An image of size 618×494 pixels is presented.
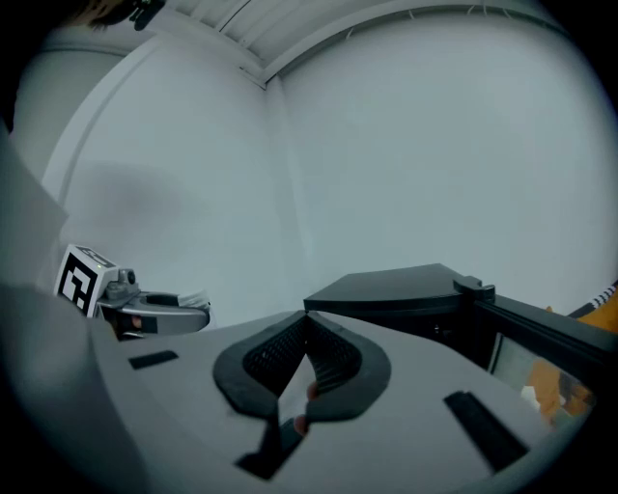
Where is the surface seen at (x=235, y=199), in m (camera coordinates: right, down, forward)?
(-0.332, -0.193, 0.605)

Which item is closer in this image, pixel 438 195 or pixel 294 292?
pixel 438 195

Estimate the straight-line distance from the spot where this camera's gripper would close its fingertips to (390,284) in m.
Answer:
0.33

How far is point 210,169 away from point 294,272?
2.032ft

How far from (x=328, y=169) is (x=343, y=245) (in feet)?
1.25

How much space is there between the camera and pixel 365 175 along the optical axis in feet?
1.90

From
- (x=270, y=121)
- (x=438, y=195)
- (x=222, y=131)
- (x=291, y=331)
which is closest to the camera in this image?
(x=291, y=331)

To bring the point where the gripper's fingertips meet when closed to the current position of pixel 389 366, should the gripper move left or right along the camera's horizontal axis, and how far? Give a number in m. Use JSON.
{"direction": "right", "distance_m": 0.037}

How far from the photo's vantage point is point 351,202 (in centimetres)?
61.8

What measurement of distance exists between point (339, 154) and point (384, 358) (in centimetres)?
76.7

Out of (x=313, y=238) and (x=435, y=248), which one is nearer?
(x=435, y=248)

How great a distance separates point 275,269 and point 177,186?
56.3cm

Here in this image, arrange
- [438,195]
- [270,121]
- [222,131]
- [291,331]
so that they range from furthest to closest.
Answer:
[270,121] > [222,131] > [438,195] > [291,331]

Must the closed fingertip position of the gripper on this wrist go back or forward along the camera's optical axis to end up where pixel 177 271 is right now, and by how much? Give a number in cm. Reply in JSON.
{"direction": "forward", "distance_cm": 26.3}

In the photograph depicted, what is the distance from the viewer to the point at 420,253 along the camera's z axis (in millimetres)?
470

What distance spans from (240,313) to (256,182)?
2.094 feet

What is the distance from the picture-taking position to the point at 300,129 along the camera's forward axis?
0.76 metres

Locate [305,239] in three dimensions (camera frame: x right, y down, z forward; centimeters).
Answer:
(-1.5, -1.0, 72.2)

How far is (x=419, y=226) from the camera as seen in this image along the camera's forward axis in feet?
1.54

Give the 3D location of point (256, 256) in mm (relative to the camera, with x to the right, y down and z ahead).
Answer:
(-241, 67, 650)

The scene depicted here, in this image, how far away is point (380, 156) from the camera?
53.6cm

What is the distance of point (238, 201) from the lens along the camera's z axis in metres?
0.62

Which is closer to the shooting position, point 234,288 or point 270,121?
point 234,288

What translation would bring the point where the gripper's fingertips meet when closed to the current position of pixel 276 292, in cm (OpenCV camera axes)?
(-15.4, 20.5, 59.7)

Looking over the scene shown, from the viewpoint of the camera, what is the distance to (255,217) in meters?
0.68

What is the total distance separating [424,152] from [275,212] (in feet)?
2.52

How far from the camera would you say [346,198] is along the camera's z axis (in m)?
0.63
